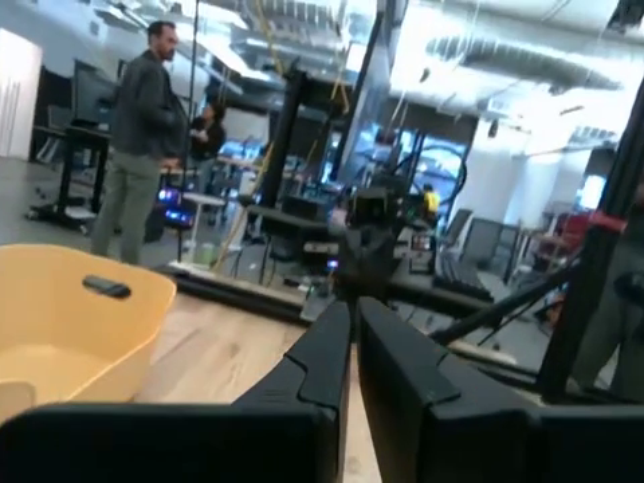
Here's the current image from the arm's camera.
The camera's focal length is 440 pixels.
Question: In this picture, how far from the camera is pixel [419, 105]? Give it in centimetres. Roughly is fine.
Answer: 507 centimetres

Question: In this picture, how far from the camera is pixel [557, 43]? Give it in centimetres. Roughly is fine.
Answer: 444 centimetres

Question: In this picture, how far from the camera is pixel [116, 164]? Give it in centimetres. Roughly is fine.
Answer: 269 centimetres

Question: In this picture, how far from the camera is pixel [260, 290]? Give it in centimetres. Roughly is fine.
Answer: 90 centimetres

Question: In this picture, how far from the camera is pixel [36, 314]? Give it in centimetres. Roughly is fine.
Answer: 48 centimetres

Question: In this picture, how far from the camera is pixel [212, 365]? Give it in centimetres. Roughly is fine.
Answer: 57 centimetres

